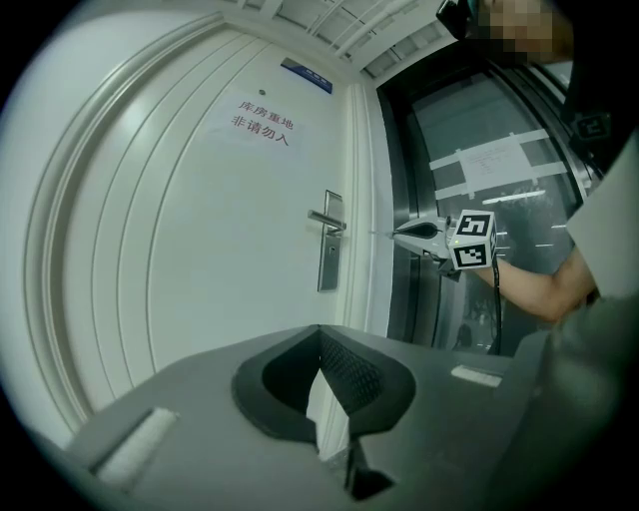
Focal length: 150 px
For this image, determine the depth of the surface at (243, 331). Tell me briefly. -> Maybe 32.3 cm.
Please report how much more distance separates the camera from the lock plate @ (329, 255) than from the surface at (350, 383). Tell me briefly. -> The lock plate @ (329, 255) sits 40.0 cm further back.
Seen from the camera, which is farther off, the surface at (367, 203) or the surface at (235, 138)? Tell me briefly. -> The surface at (367, 203), I'd say.
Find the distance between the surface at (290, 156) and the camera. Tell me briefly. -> 41.9 cm from the camera.
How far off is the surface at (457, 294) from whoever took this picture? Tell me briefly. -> Depth: 50.1 cm.
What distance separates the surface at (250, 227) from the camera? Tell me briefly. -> 35.2 cm from the camera.
